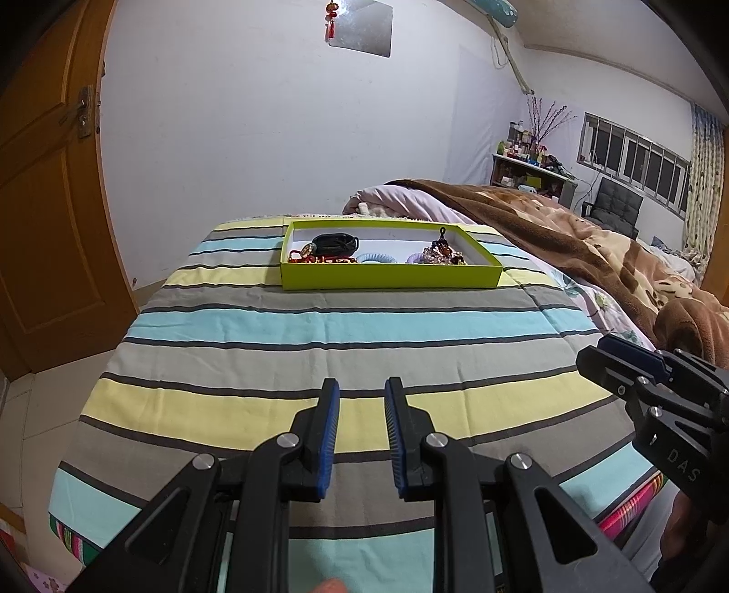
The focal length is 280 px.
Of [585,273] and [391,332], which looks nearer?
[391,332]

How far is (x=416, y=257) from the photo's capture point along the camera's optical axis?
0.376m

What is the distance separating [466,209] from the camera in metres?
0.717

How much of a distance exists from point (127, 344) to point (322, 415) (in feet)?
0.842

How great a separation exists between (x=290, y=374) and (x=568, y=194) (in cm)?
262.7

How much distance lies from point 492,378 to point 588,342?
0.177 meters

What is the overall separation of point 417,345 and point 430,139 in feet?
5.983

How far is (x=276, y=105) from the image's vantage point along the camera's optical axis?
0.988 meters

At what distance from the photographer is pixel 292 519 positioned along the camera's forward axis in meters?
0.123

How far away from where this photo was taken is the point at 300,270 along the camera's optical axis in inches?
11.67

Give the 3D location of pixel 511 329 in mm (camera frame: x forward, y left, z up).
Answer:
(279, -168, -17)

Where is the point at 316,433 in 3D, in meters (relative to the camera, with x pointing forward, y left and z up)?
(0.083, 0.014, -0.038)

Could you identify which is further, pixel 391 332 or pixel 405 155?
pixel 405 155

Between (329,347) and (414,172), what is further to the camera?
(414,172)

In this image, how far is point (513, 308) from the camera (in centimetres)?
31.1

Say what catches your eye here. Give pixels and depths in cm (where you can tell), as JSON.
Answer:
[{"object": "lime-green shallow box", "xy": [392, 278], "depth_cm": 31.6}, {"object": "black band", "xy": [335, 243]}, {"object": "striped cloth", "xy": [319, 338], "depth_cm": 25.1}, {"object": "brown blanket", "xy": [570, 237], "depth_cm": 65.2}, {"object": "light blue coil tie", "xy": [376, 258]}, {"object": "lilac coil tie", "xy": [416, 258]}]

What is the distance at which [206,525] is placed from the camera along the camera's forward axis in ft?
0.150

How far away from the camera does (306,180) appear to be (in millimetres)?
1301
